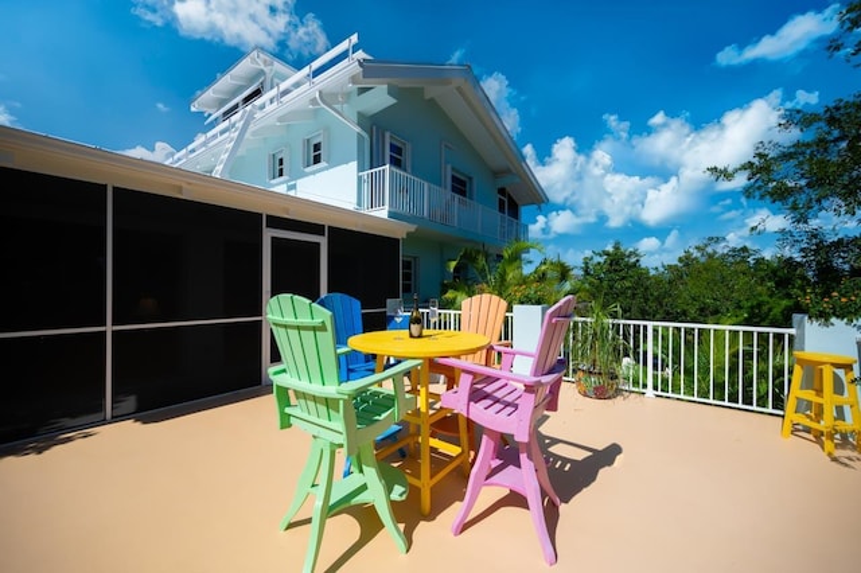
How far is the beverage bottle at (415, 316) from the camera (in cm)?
273.8
